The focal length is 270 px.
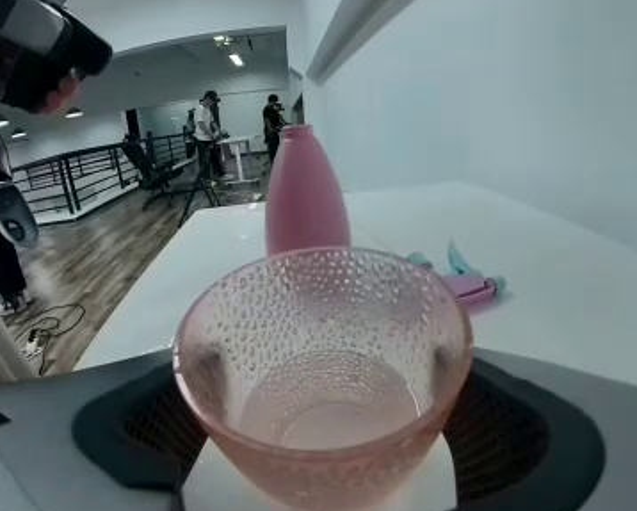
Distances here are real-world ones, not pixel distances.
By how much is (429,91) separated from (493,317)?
2.687ft

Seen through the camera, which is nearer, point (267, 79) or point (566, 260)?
point (566, 260)

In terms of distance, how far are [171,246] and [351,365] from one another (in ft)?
1.217

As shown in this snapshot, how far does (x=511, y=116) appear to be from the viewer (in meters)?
0.444

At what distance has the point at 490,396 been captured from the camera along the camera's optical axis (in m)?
0.057

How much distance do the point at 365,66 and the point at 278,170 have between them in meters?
1.492

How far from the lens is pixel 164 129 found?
445.7 cm

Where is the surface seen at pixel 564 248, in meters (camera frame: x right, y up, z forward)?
(0.313, 0.000, 0.274)

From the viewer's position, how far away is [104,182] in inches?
155.44

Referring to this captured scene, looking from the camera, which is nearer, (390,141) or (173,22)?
(390,141)

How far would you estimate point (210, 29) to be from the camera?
8.379 ft

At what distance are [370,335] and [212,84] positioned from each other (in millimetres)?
5587

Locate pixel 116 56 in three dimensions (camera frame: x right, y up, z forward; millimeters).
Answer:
(-2799, 2612, 2572)

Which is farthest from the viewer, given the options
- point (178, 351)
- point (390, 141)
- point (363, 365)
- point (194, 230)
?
point (390, 141)

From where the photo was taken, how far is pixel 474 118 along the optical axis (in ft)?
1.846

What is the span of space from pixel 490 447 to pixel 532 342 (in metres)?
0.166

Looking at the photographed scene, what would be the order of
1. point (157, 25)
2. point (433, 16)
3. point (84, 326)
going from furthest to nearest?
point (157, 25) > point (84, 326) > point (433, 16)

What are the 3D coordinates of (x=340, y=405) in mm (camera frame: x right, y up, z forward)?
(9, -65, 111)

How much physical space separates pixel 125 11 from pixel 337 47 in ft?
10.265

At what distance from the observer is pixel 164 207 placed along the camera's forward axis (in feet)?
11.925

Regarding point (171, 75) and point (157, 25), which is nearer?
point (157, 25)

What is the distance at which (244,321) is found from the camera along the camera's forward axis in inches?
3.53

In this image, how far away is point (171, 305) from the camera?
0.846 ft
